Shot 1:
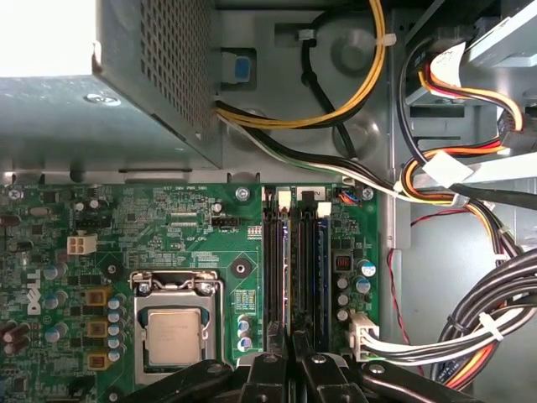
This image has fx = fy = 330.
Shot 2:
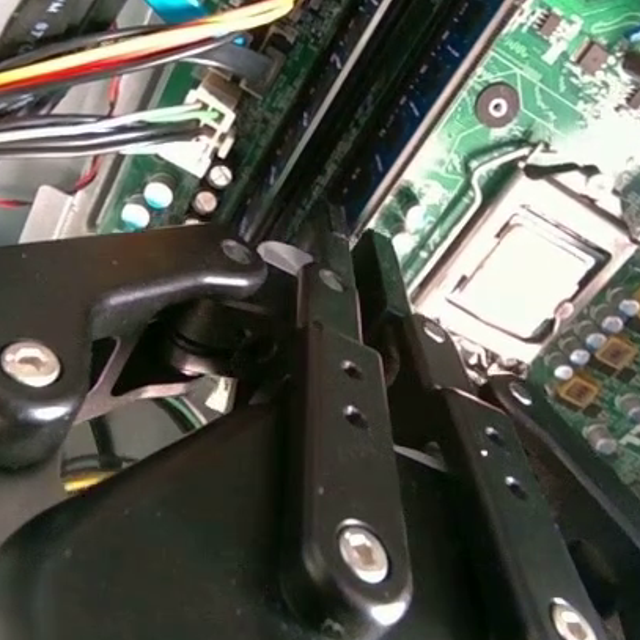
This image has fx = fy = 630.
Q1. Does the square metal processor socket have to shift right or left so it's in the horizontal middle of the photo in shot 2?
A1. Left.

